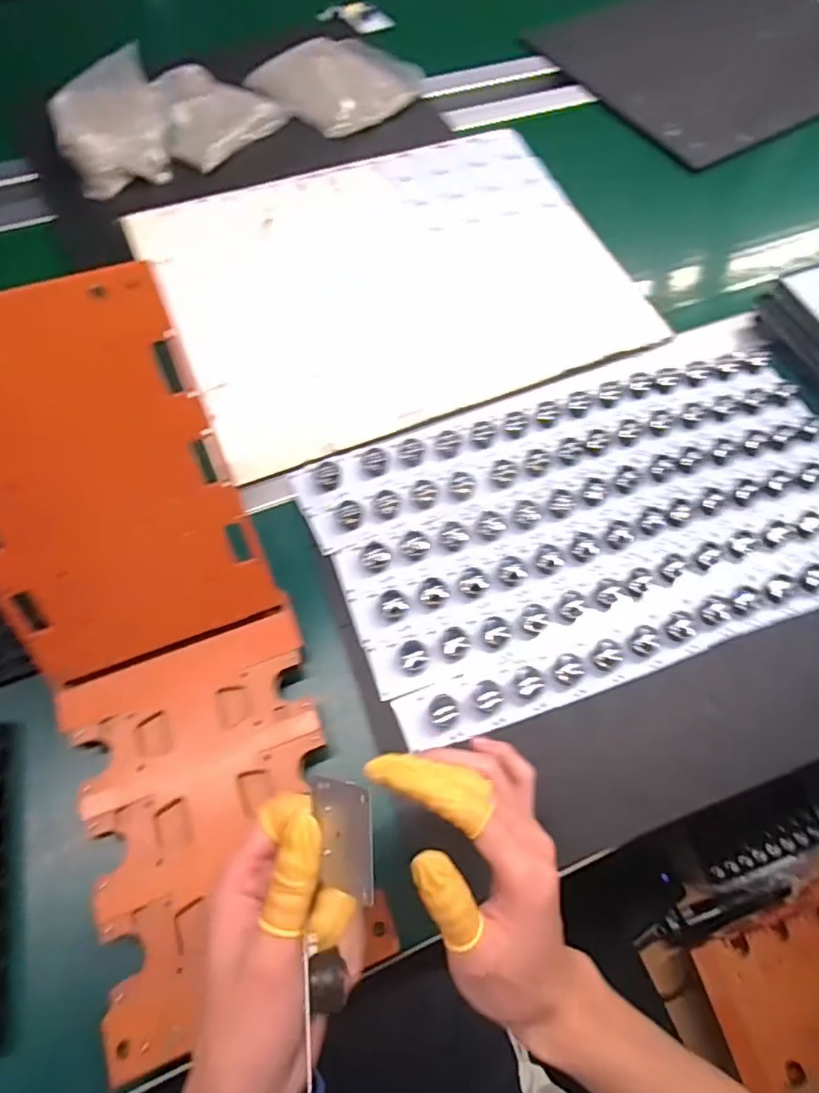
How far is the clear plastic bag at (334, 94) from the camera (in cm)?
76.8
